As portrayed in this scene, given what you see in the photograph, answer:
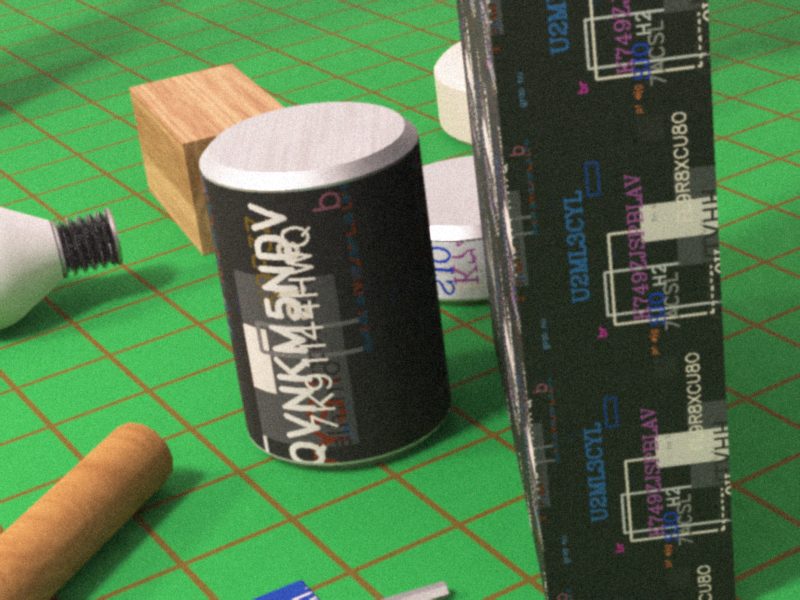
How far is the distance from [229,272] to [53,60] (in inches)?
22.02

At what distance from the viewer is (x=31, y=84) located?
1.05m

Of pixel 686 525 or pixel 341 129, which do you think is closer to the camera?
pixel 686 525

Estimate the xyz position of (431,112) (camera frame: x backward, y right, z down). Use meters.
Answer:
(-0.920, 0.017, -0.099)

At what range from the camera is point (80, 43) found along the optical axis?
1.12 meters

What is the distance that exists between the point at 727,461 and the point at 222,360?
261 millimetres

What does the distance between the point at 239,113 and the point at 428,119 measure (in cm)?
15.3

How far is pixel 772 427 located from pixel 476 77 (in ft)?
0.53

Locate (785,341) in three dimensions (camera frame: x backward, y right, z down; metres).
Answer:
(-0.642, 0.143, 0.015)

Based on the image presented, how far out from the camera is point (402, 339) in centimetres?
58.2

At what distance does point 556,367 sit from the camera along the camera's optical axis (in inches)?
18.31

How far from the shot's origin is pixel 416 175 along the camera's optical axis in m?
0.57

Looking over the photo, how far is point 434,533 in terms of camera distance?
55.5cm

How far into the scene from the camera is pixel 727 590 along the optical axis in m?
0.50

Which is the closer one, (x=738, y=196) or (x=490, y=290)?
(x=490, y=290)

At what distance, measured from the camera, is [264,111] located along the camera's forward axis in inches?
30.86

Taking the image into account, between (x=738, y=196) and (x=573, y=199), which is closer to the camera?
(x=573, y=199)
